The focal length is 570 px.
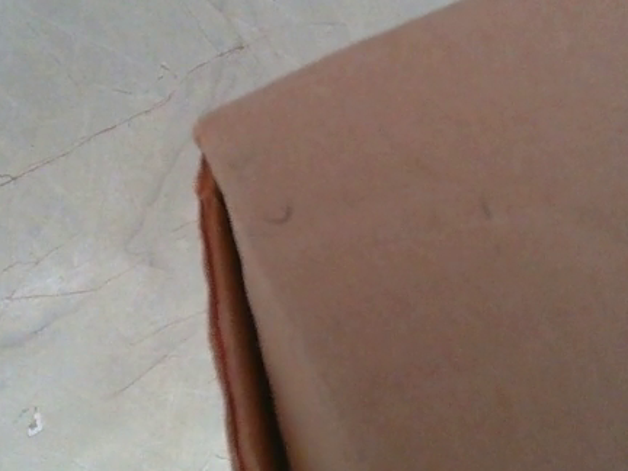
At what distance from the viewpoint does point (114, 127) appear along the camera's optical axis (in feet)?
0.637

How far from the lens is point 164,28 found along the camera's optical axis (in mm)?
197

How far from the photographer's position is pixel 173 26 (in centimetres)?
19.9

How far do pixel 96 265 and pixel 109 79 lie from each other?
64 millimetres

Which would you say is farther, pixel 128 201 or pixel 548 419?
pixel 128 201

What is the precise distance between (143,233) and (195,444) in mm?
120

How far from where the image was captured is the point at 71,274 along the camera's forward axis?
0.651ft

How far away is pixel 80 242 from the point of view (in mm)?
197

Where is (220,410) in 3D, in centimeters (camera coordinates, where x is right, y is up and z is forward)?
(-4.7, -8.8, 28.1)

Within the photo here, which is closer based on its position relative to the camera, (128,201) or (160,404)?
(128,201)

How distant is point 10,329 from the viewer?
18.7 centimetres

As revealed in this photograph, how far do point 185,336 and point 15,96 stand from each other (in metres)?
0.120

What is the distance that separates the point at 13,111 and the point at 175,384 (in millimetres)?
135

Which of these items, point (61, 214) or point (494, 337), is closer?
point (494, 337)

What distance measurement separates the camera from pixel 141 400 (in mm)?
240

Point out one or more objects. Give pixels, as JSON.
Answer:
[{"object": "broad panel", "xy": [522, 287]}]

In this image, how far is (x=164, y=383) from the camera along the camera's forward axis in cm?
24.8

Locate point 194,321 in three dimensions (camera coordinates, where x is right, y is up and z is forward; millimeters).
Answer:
(-52, -38, 249)
